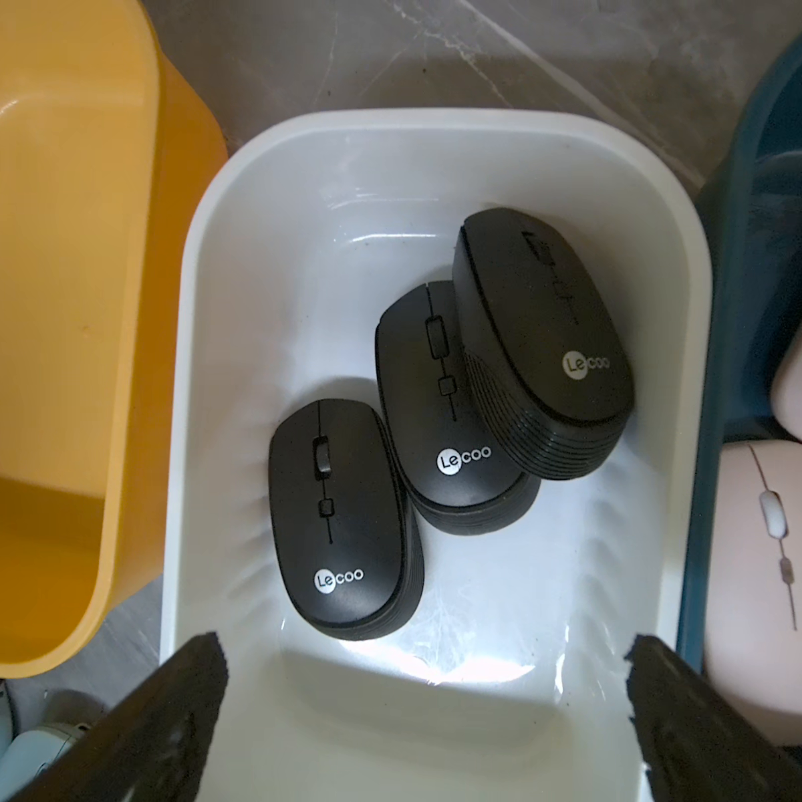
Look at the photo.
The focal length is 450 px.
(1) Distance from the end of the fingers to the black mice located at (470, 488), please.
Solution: 0.082 m
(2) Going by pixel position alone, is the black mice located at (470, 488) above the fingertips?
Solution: Yes
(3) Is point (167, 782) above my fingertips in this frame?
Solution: No
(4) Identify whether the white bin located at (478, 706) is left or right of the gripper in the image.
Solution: Right
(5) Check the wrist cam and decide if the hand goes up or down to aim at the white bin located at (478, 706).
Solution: Down
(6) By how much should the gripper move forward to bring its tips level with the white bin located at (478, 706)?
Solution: 0.064 m
